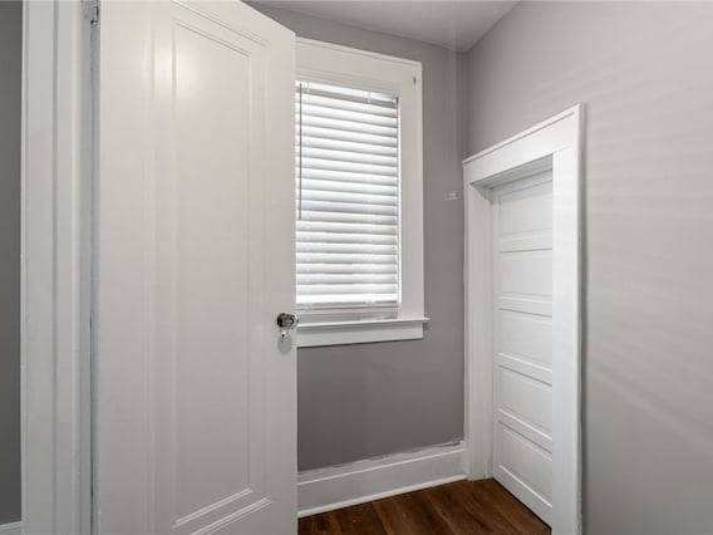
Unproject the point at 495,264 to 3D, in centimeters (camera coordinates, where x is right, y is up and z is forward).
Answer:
(76, 2, 202)

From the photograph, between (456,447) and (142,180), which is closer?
(142,180)

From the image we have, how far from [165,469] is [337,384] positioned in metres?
0.93

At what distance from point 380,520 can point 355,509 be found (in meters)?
0.15

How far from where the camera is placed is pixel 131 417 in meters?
0.95

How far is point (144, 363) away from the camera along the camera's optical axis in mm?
974

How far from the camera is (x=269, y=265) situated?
1246mm

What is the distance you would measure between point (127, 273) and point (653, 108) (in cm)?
157

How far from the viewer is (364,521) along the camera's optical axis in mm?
1702

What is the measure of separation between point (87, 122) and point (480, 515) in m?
2.07

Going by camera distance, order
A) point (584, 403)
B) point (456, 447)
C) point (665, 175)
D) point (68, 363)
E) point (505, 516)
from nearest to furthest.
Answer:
point (68, 363) < point (665, 175) < point (584, 403) < point (505, 516) < point (456, 447)

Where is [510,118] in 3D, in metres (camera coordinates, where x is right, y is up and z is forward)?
(0.73, 0.71, 1.74)

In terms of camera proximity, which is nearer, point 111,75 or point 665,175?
point 111,75

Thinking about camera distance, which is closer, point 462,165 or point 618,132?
point 618,132

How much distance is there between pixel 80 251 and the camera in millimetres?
878

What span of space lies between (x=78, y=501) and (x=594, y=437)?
155 cm

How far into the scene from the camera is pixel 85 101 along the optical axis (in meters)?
0.89

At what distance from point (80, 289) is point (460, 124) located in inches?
75.4

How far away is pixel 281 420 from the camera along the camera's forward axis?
4.18 ft

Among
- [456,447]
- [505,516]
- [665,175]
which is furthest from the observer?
[456,447]

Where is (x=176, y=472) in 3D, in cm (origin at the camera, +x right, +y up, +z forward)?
(-50, -57, 106)

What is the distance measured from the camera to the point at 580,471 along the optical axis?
1356 millimetres

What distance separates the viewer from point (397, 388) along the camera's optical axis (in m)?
1.96
